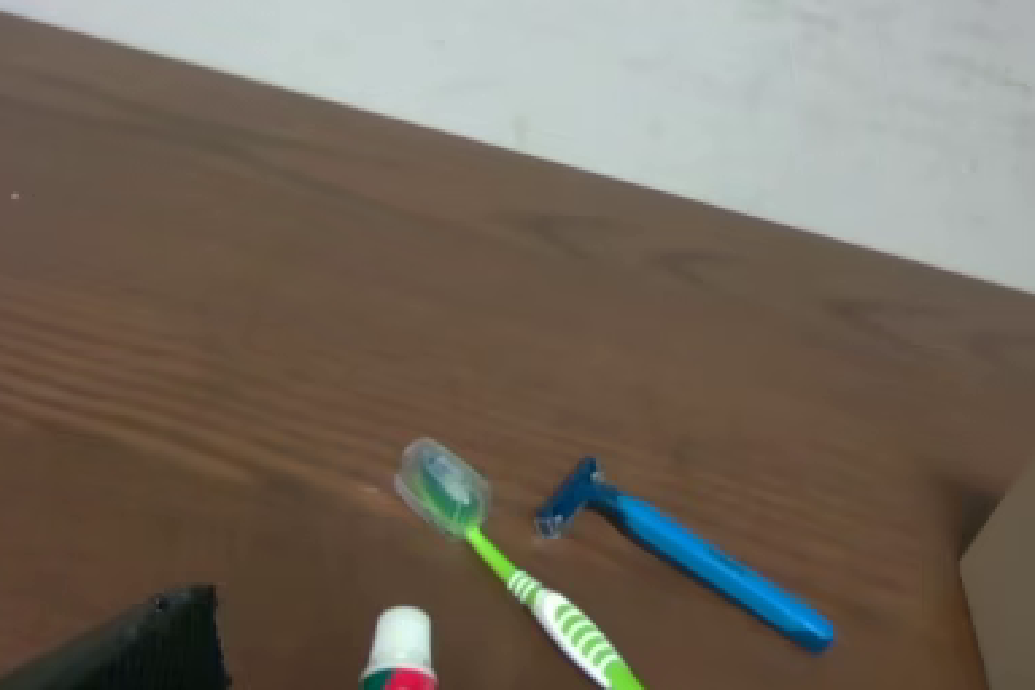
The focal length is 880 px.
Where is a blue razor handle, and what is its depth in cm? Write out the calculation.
Pixel: (661, 537)
Endpoints: (595, 493), (829, 642)
Size in pixels = sqrt((829 - 595)**2 + (642 - 493)**2) = 277 px
Physical size ~ 10.0 cm
Depth = focal length * physical size / size in pixels = 880 * 10.0 / 277 = 31.8 cm
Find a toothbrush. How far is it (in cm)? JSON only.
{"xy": [446, 491], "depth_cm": 31.4}
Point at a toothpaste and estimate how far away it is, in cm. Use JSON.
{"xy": [397, 680], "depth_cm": 24.0}
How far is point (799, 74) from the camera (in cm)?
57.5
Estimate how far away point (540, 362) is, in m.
0.418
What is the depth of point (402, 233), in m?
0.483
